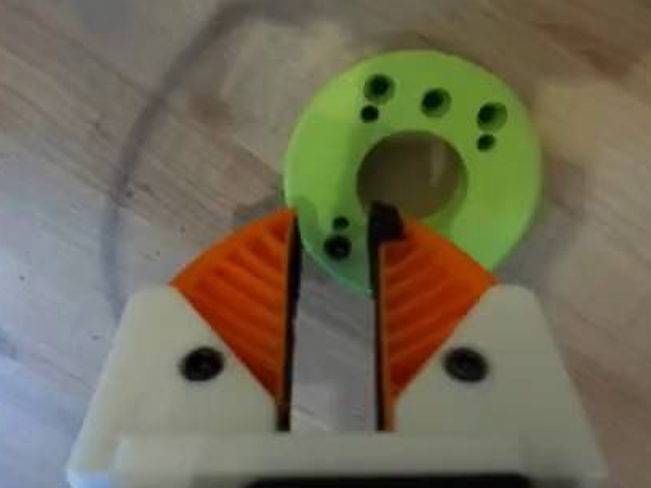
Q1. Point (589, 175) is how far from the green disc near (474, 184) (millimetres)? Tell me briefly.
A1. Best guess: 52 mm.

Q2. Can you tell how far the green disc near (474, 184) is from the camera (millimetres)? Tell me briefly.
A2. About 214 mm.

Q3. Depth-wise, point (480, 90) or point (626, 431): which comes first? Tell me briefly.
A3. Point (480, 90).

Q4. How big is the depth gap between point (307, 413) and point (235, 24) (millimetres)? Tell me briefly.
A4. Depth difference is 39 mm.

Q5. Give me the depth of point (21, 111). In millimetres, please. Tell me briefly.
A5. Roughly 234 mm.

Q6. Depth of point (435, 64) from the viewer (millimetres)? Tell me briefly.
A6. 205 mm from the camera.

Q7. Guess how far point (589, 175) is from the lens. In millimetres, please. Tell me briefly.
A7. 231 mm, roughly.

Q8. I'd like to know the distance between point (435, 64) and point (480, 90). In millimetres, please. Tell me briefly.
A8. 18 mm or so.

